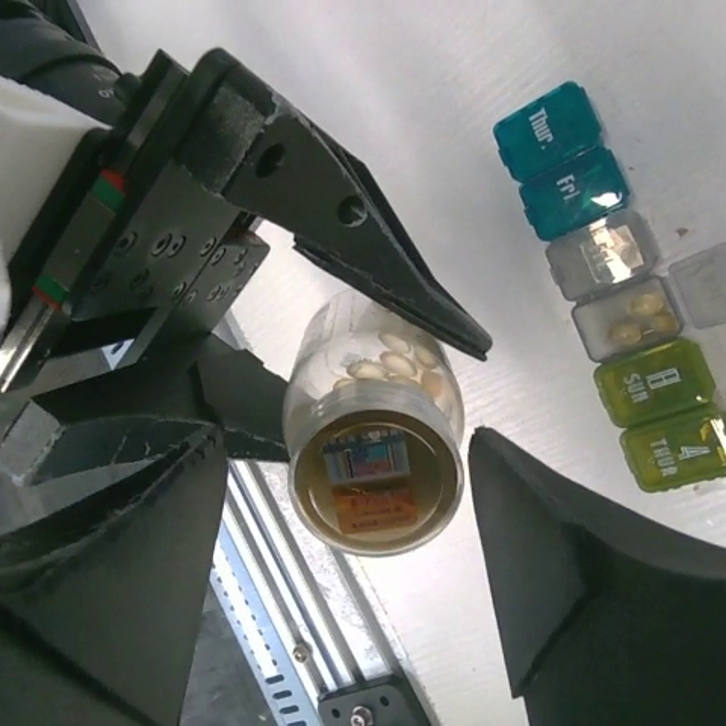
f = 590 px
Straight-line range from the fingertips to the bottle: 2.5 cm.
